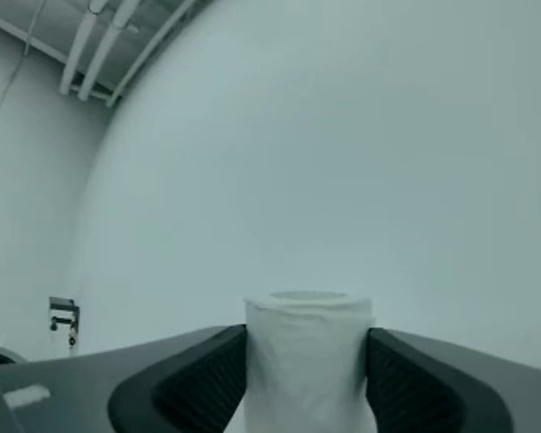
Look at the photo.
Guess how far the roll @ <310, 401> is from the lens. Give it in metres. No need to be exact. 0.08 m
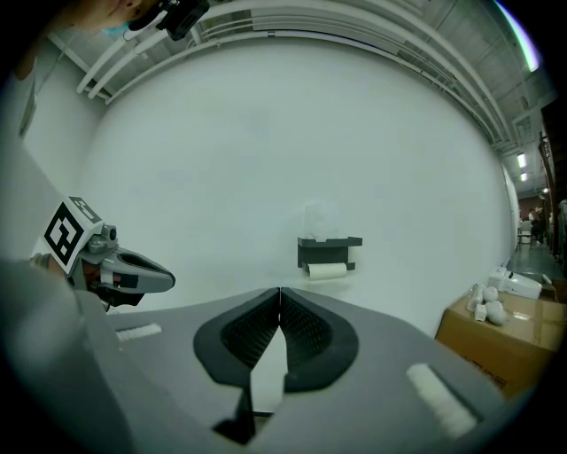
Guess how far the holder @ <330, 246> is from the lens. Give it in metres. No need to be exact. 0.32 m
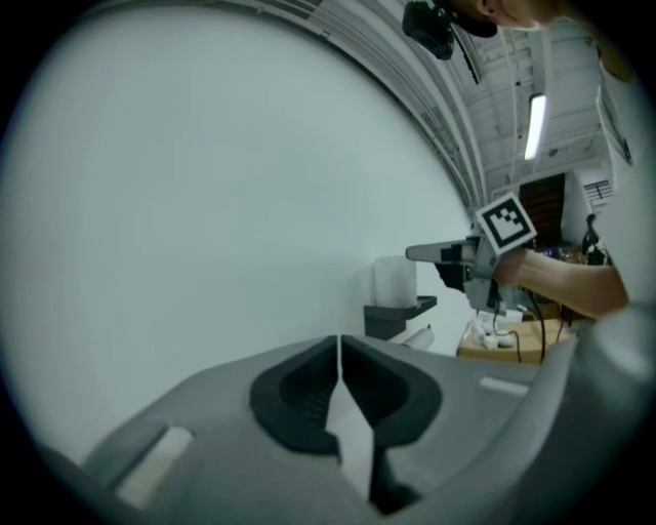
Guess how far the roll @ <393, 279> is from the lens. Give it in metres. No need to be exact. 0.28 m
